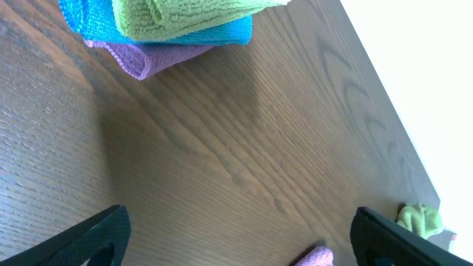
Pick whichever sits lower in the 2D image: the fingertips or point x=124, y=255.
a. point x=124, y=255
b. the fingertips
a.
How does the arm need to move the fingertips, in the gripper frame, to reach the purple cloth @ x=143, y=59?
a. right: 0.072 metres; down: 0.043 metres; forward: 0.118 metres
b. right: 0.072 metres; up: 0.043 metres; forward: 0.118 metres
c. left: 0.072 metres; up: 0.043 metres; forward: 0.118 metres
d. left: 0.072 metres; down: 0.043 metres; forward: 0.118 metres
c.
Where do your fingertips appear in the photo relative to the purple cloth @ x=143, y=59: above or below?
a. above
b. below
b.
